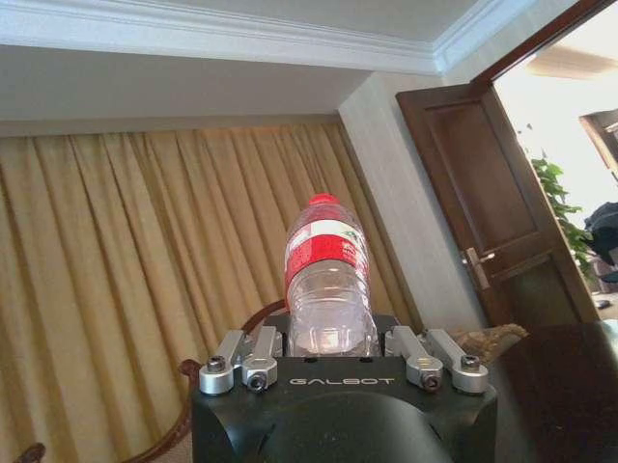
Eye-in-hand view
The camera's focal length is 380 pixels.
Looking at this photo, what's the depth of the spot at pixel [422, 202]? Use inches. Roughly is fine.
About 91 in
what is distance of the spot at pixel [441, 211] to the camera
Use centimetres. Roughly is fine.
About 221 cm
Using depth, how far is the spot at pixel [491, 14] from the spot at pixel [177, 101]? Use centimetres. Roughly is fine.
About 209 cm
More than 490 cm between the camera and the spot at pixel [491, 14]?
No
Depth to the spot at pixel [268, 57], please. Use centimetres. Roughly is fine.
About 198 cm
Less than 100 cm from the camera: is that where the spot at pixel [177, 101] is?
No
